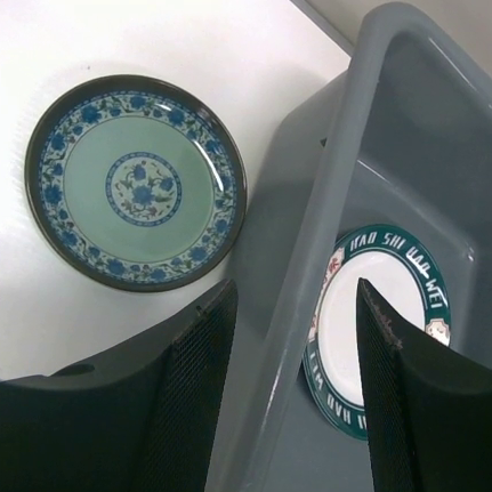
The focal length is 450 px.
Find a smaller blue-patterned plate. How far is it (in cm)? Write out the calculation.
Position in the image: (135, 178)
Edge pixels: (55, 103), (216, 263)
Size in pixels = √((216 − 55)² + (263 − 103)²) = 227 px
Physical size ≈ 15.0 cm
Depth = focal length × physical size / size in pixels = 450 × 15.0 / 227 = 29.7 cm
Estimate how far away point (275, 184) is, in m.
0.33
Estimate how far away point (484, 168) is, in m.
0.42
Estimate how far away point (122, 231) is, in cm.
30.8
